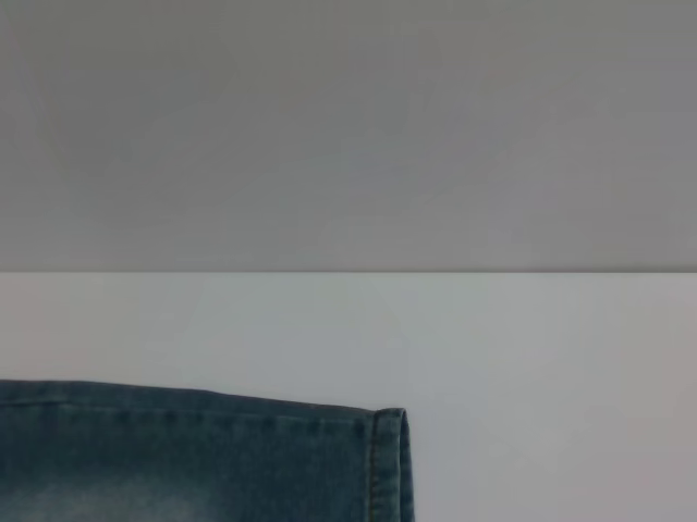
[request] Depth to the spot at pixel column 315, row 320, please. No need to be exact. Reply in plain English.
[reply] I'd say 46 cm.
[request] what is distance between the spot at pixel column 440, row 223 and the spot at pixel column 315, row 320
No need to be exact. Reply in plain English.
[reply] The distance is about 11 cm.
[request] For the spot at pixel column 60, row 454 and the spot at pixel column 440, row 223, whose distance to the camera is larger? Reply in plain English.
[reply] It would be the spot at pixel column 440, row 223.
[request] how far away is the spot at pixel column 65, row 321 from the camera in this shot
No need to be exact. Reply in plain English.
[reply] 48 cm or so.
